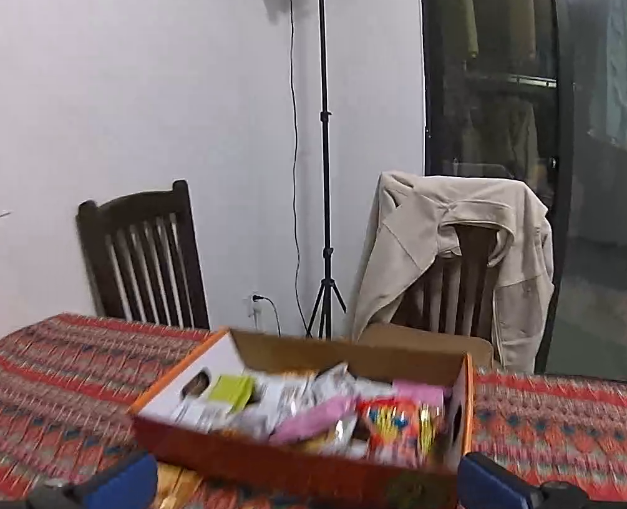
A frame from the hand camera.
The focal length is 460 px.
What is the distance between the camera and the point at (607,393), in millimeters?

541

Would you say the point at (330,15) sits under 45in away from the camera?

Nope.

